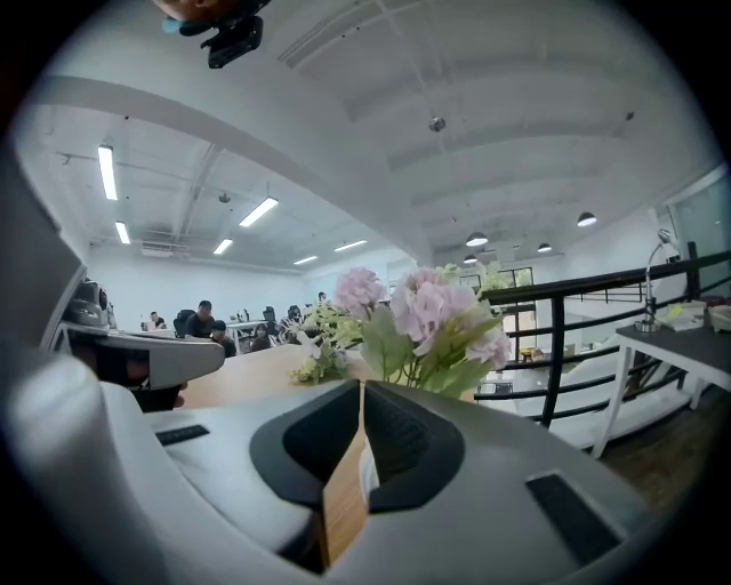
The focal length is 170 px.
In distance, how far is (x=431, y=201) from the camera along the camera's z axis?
3.99 m

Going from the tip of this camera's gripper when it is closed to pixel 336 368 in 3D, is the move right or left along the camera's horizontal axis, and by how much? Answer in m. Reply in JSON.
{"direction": "left", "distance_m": 0.105}

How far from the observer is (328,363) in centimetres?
61.0

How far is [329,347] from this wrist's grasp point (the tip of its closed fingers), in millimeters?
566

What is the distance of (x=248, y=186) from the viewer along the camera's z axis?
108.60 inches

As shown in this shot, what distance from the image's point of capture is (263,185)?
285.2 centimetres

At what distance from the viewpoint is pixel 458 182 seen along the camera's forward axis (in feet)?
10.62

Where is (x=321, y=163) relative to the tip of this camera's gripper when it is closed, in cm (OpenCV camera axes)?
(-38.3, -118.3, 119.3)

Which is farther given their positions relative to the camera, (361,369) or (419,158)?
(419,158)

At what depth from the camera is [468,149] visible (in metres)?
2.31

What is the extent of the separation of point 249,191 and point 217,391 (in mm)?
3953

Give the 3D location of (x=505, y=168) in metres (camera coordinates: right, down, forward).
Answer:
(2.977, -2.625, 2.602)

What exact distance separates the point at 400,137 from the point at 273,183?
2.49m

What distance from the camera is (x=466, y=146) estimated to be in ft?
7.42

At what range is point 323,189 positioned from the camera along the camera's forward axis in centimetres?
144.5

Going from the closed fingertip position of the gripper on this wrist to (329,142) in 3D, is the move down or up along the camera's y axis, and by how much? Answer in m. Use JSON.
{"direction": "up", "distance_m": 1.549}

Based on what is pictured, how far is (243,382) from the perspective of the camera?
20.92 inches

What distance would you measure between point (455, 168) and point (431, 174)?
20.07 inches

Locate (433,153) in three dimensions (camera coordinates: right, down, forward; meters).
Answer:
(1.222, -2.489, 2.508)

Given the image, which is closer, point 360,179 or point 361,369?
point 361,369

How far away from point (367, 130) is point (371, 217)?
1.41 metres

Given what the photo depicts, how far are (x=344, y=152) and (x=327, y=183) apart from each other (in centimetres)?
63.5

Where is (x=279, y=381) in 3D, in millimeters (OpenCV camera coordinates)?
(-324, 336, 567)

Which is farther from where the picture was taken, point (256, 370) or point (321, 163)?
point (321, 163)

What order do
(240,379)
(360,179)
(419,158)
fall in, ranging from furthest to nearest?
1. (419,158)
2. (360,179)
3. (240,379)

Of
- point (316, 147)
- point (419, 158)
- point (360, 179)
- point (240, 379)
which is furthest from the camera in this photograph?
point (419, 158)

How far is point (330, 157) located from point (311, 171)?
0.41 metres
